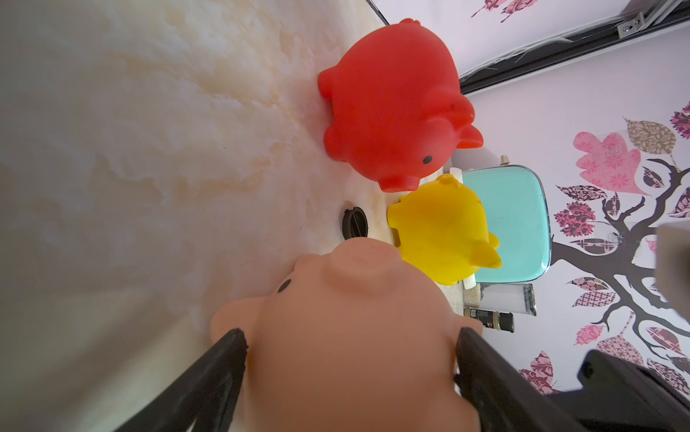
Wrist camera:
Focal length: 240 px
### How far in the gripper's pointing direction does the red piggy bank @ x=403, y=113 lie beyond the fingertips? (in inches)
4.3 in.

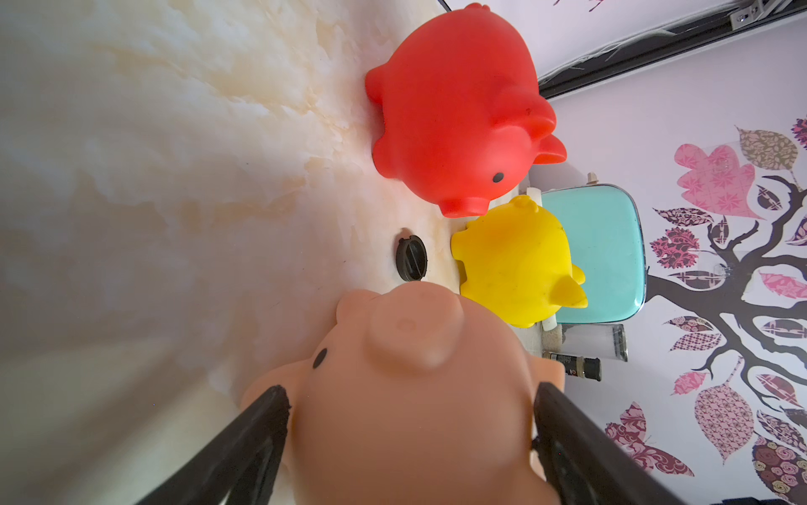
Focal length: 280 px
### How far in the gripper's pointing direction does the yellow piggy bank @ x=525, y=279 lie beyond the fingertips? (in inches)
5.9 in.

